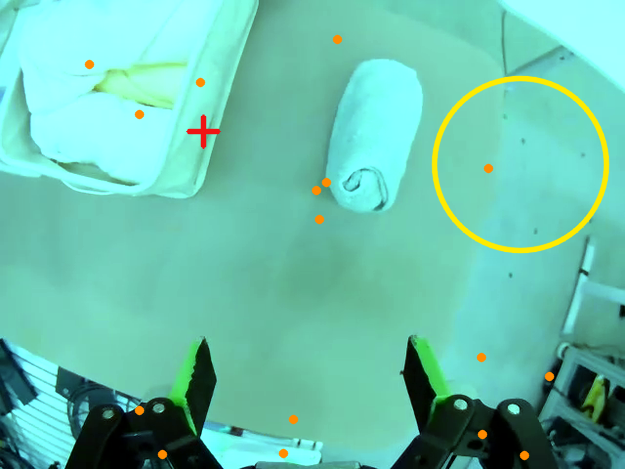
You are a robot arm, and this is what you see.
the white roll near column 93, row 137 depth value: 297 mm
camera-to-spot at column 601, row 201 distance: 1450 mm
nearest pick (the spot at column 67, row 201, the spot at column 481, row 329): the spot at column 67, row 201
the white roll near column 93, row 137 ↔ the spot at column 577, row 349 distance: 1997 mm
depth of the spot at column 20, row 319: 394 mm
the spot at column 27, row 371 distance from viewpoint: 542 mm
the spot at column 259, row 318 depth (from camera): 421 mm
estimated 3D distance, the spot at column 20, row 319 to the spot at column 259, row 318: 377 mm
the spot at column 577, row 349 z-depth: 1377 mm
